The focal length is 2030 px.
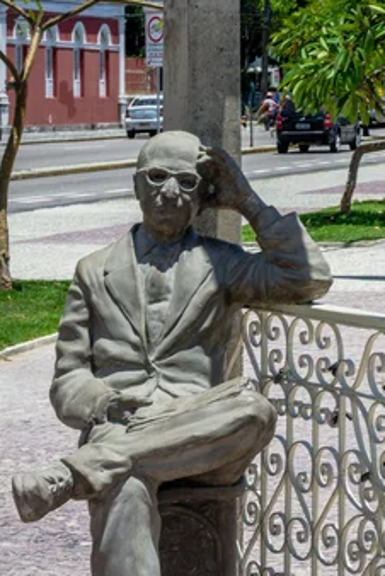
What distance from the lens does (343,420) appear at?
20.7 feet

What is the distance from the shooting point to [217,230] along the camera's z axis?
22.6 feet

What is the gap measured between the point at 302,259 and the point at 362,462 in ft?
2.13

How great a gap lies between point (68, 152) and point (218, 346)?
4078cm

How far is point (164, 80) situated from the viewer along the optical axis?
22.9 feet

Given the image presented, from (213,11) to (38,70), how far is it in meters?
53.2

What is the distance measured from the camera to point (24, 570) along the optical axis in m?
7.51

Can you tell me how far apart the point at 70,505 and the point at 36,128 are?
5116 centimetres

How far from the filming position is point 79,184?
1334 inches

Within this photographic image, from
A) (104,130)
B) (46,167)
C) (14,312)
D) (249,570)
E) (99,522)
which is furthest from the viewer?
(104,130)

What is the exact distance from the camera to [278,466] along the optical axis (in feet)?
22.5

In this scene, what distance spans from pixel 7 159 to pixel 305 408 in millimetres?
10299

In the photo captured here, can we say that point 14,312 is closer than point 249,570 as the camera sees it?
No

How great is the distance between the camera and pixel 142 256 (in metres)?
6.21

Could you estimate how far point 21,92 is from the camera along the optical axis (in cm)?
1641

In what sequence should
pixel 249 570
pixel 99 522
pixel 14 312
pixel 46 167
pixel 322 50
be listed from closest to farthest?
pixel 99 522 → pixel 249 570 → pixel 14 312 → pixel 322 50 → pixel 46 167

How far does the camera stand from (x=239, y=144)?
22.7 feet

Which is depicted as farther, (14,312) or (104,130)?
(104,130)

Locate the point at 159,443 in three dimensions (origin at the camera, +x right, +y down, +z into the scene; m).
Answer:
(-0.09, 0.44, 5.77)

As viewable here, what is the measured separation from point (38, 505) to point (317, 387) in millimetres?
1175

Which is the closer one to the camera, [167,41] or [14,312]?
[167,41]

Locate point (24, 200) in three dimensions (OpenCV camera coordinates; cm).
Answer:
(-247, -129, 3005)

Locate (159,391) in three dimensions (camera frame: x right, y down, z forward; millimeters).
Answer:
(-99, 307, 6063)
